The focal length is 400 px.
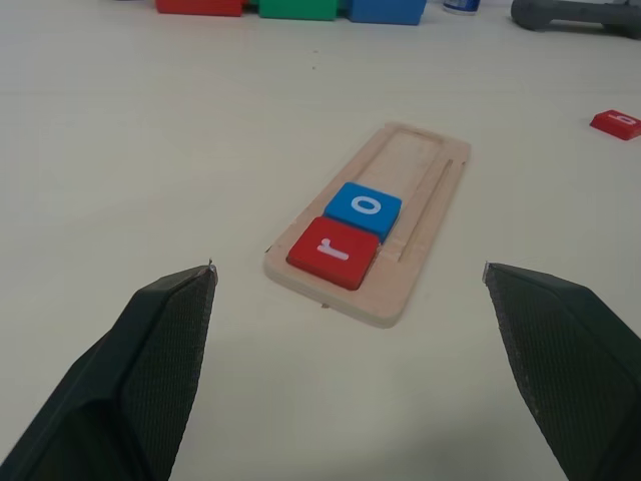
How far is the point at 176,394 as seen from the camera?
2.96 inches

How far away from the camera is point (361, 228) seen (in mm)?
177

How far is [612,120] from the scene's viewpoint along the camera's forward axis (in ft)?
1.008

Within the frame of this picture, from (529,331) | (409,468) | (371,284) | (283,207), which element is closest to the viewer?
(529,331)

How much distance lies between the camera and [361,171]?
0.223 metres

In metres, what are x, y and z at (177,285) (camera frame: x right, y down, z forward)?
(-0.030, 0.010, 0.081)

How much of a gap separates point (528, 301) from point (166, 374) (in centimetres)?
7.4

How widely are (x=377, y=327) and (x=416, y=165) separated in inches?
4.85

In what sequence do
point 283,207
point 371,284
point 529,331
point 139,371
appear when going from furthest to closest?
point 283,207 > point 371,284 > point 529,331 > point 139,371

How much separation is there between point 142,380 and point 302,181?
163 mm

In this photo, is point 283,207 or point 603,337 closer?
point 603,337

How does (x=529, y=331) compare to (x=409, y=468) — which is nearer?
(x=529, y=331)

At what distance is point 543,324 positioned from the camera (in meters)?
0.078

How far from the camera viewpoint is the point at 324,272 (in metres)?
0.155

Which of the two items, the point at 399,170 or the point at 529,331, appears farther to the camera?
the point at 399,170

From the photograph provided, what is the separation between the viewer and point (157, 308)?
7.1 centimetres

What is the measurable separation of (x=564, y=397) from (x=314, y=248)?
106mm

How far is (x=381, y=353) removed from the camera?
0.138 m

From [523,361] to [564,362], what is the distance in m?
0.015

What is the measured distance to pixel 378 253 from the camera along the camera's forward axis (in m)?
0.171

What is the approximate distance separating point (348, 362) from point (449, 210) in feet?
0.357

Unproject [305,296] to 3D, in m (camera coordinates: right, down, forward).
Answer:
(-0.007, 0.024, 0.156)

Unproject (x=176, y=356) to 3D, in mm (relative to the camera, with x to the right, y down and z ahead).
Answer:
(-28, 23, 75)
